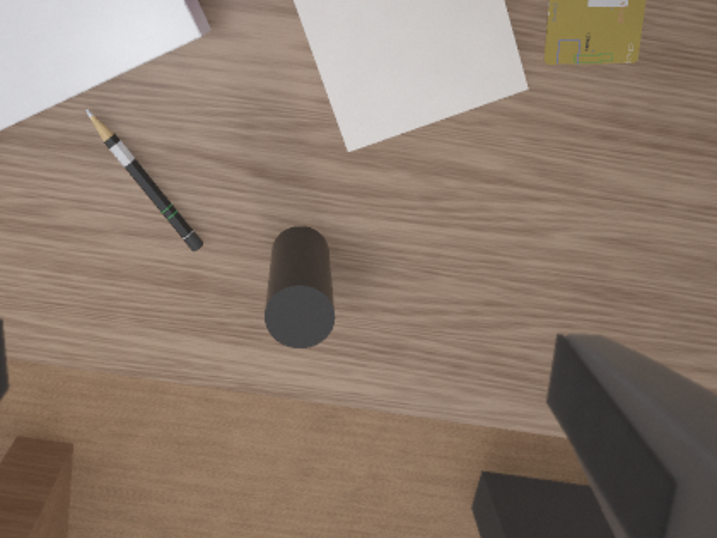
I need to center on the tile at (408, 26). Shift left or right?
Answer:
Right
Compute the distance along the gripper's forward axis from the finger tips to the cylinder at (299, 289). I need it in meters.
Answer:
0.221 m
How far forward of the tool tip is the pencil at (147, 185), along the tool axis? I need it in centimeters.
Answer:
29.6 cm
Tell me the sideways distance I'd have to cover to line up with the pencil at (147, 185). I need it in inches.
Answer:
Left by 3.4 in
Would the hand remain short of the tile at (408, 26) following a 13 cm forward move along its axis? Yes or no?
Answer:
Yes
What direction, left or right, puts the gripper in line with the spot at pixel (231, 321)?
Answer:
Left
